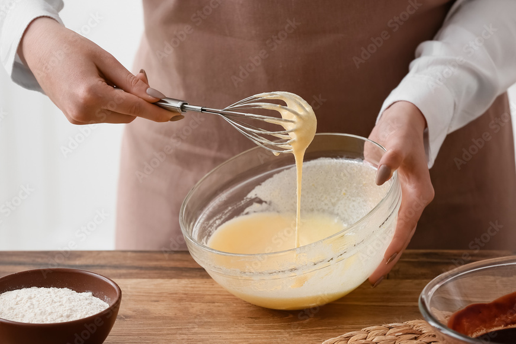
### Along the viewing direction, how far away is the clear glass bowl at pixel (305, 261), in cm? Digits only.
77.9

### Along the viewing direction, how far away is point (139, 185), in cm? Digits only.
115.7

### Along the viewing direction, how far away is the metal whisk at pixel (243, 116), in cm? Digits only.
89.9

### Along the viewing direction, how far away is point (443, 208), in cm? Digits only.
108.7

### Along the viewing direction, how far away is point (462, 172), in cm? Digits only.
108.3

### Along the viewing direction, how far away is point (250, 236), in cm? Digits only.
92.3

